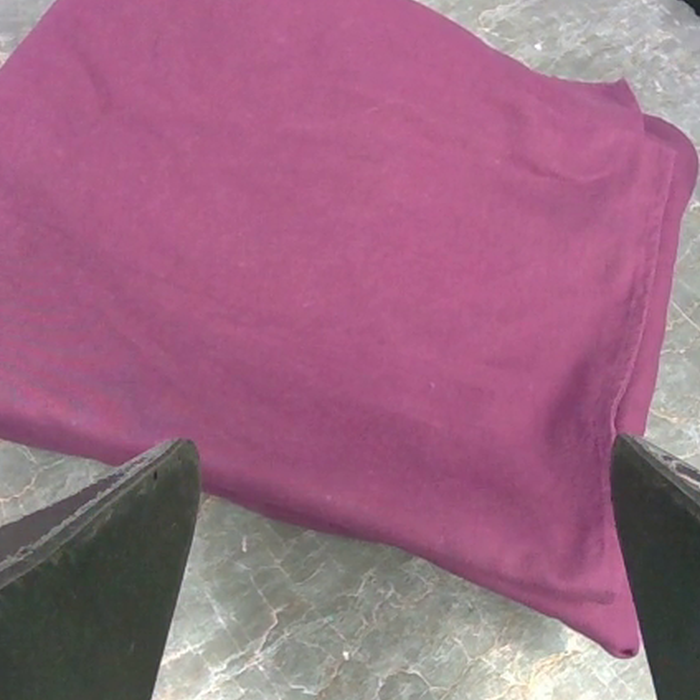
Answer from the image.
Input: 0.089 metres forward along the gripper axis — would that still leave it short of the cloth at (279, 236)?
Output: Yes
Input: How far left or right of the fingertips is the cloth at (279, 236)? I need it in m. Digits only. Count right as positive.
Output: -0.061
